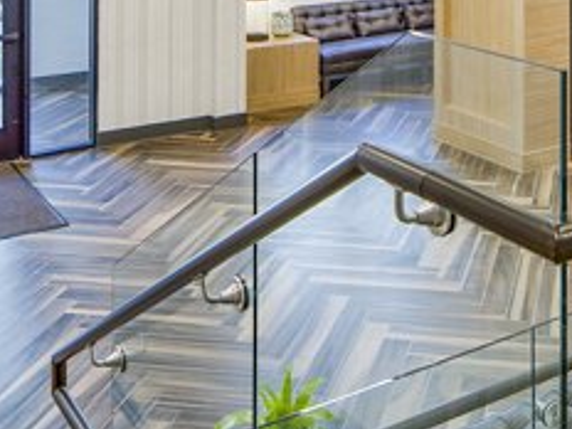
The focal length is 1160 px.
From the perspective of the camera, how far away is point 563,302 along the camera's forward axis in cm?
136

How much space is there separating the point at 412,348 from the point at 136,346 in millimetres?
1662

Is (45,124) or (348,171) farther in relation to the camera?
(45,124)

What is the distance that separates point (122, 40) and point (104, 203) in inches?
79.4

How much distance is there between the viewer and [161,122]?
33.8 ft

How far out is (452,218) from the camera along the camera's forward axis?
5.60 feet

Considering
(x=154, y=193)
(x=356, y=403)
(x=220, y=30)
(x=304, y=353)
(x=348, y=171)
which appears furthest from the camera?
(x=220, y=30)

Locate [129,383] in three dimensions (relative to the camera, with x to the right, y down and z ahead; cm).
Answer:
(-50, 54, 390)

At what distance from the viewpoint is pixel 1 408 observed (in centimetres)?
526

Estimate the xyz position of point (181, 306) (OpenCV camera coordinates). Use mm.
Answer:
(-294, 262, 3414)

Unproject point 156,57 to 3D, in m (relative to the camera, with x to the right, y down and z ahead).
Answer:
(-1.10, -1.35, 10.11)

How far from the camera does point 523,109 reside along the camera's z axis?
170cm

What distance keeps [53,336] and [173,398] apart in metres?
2.54

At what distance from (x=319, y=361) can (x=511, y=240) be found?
1.23 metres

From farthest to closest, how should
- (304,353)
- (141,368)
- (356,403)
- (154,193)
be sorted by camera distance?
1. (154,193)
2. (141,368)
3. (304,353)
4. (356,403)

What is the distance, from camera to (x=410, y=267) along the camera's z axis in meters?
2.28

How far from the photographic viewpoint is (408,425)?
2102 millimetres

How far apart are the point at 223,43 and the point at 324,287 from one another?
8.02 metres

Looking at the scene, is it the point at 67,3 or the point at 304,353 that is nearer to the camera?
the point at 304,353

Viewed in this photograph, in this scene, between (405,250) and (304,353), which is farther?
(304,353)

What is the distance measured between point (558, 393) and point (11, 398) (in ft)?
13.7

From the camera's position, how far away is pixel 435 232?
1.82 m

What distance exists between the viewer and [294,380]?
2701 mm
